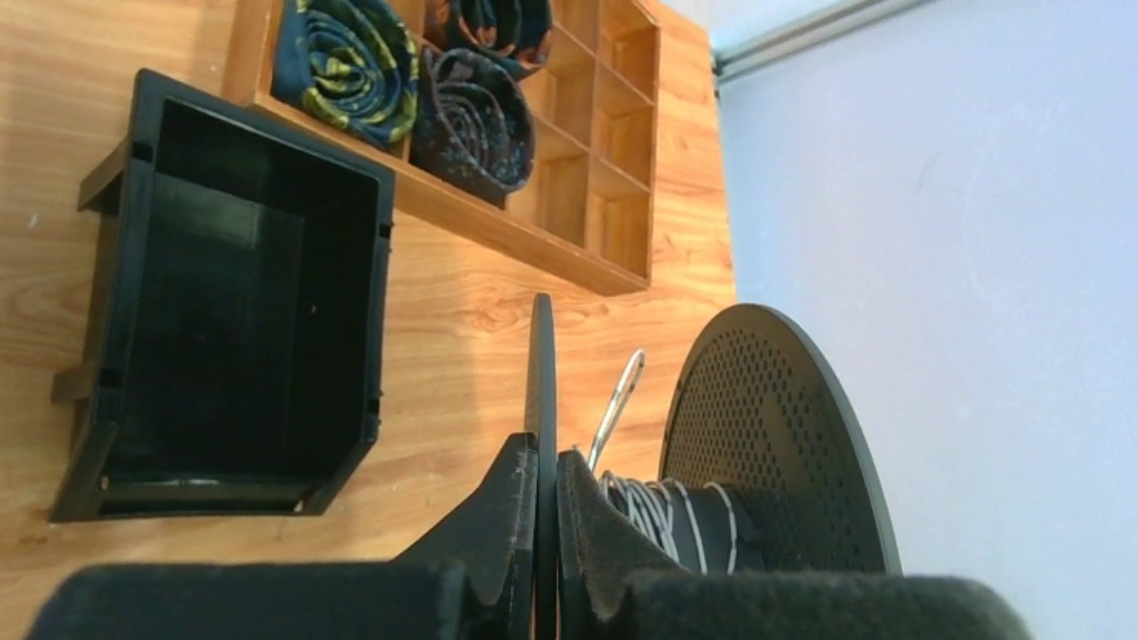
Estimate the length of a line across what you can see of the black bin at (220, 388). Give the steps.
Actual size ≈ 18.3 cm
Edges: (208, 512), (235, 108)
Size in the image = sqrt((235 - 208)^2 + (512 - 108)^2) = 405 px
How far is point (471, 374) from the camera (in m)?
0.477
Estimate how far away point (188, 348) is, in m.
0.335
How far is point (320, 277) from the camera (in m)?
0.365
